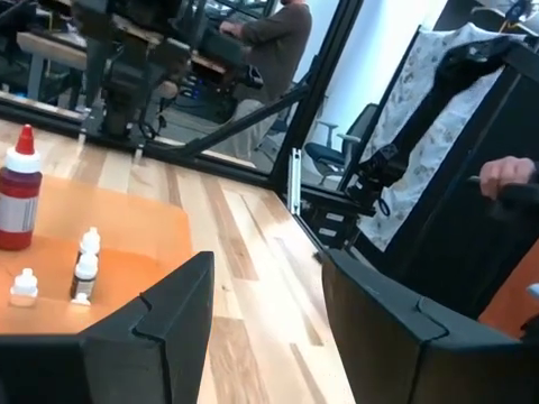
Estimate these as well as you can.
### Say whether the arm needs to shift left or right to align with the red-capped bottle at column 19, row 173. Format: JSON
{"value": "left"}

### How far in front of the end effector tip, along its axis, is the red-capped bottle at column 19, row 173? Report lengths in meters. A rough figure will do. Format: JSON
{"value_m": 0.21}

